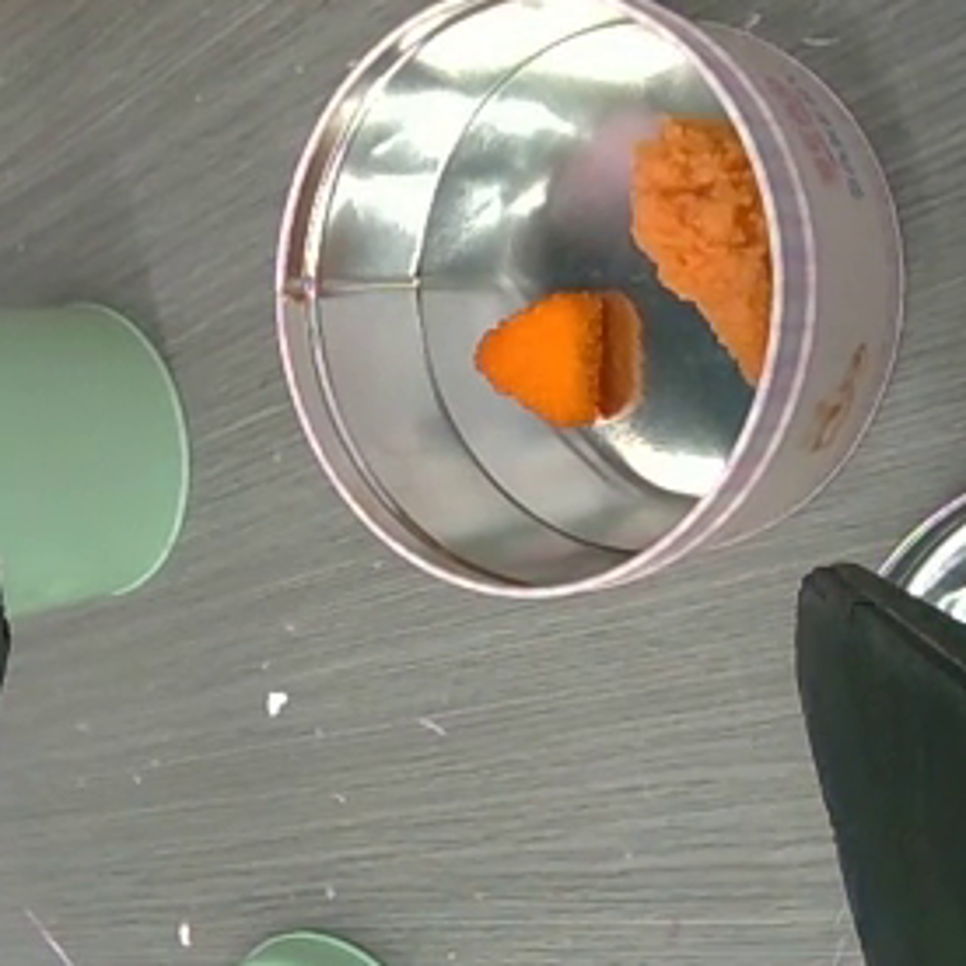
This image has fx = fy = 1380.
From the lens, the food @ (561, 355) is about 343 mm away.
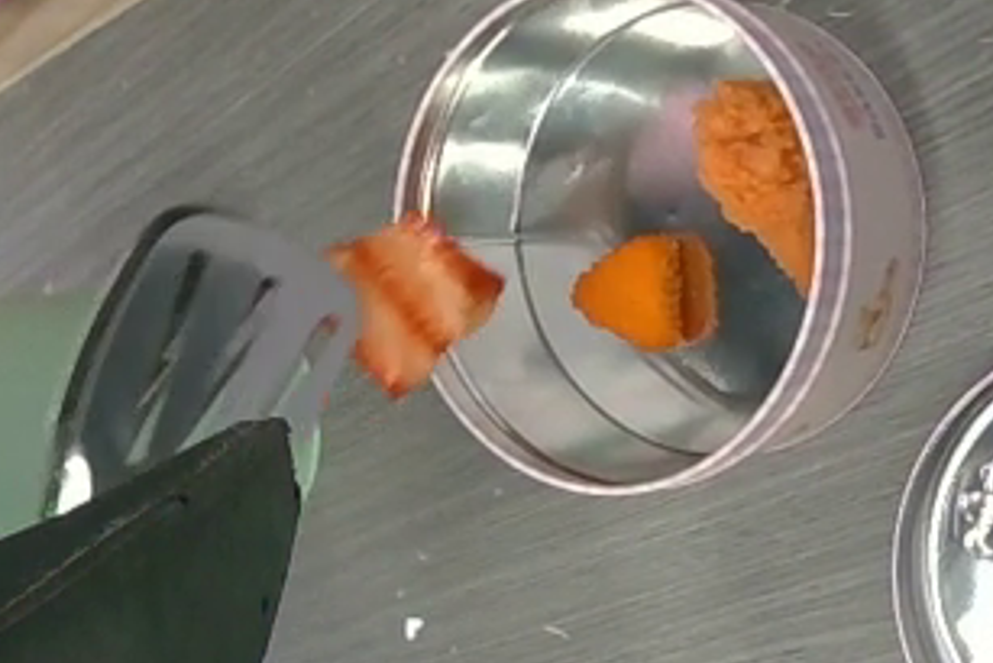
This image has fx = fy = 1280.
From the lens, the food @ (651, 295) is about 369 mm away.
